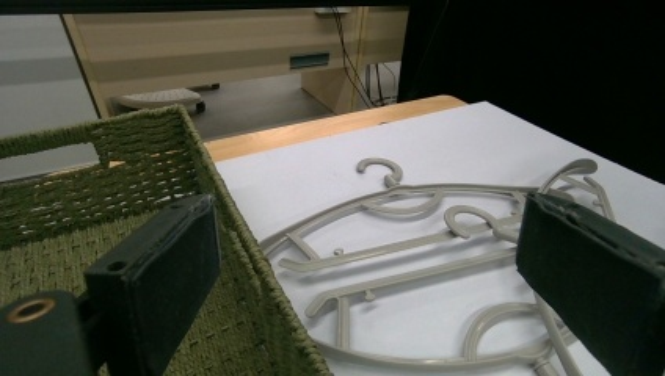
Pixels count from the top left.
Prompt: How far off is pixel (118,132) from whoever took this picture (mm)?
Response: 325mm

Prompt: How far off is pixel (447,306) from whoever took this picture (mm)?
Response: 314mm

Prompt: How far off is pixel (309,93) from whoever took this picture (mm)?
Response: 2166mm

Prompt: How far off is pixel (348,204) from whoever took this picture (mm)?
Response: 411mm

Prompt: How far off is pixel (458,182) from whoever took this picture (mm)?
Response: 479mm

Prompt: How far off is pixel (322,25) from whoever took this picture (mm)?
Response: 1537mm

